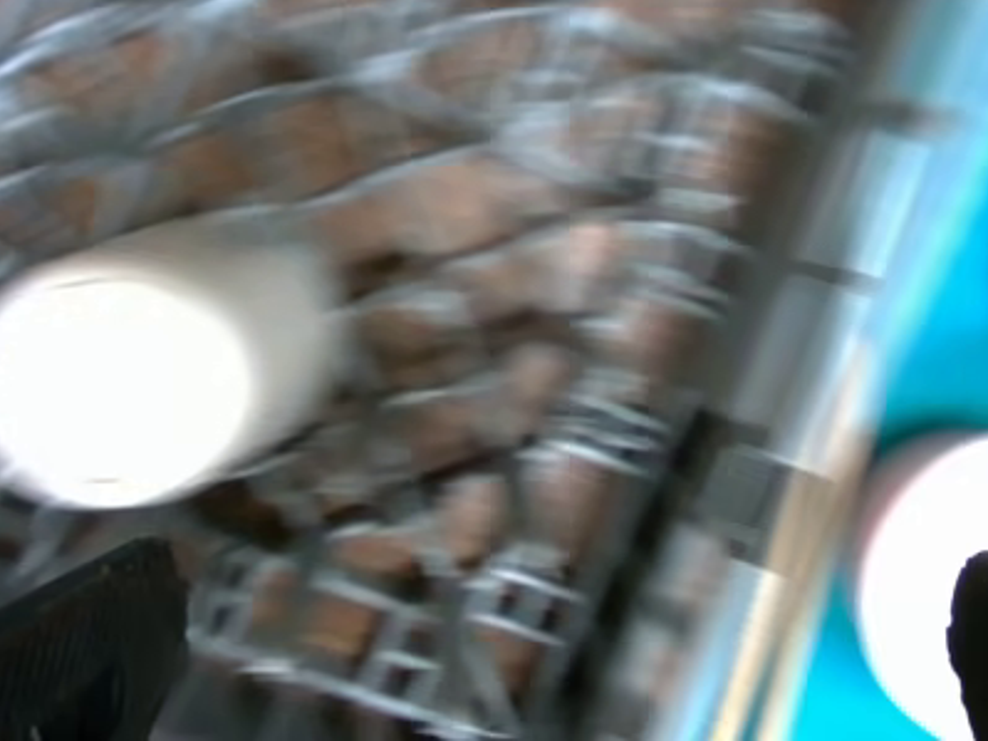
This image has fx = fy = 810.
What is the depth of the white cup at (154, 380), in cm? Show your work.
Physical span ≈ 5.8 cm
Endpoints: (106, 245), (194, 492)
Apparent span = sqrt((194 - 106)^2 + (492 - 245)^2) = 262 px
Depth = focal length * physical span / apparent span = 810 * 5.8 / 262 = 17.9 cm
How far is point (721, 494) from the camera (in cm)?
24.1
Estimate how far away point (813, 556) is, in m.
0.323
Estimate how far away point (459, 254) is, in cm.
29.4
